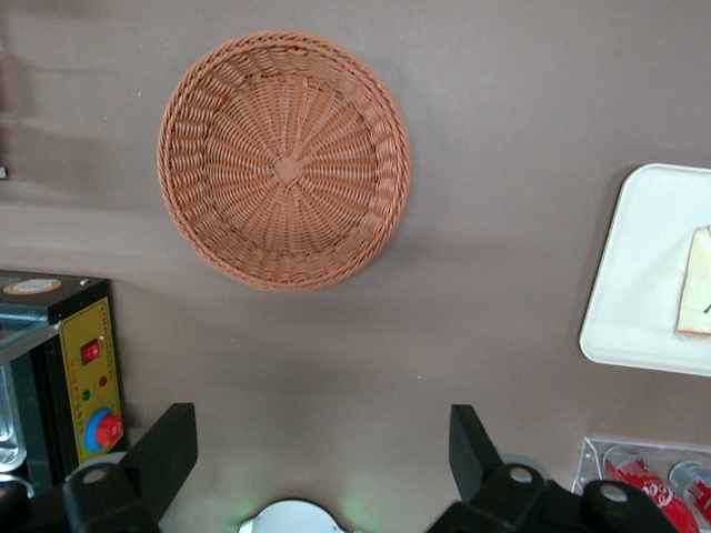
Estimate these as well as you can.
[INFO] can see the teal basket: N
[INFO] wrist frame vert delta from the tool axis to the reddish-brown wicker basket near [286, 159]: up by 13 centimeters
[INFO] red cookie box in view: N
